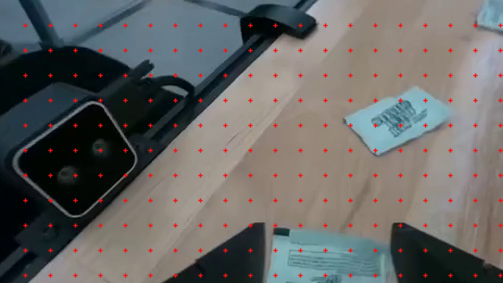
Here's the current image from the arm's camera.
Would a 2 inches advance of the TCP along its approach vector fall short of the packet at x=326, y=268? No
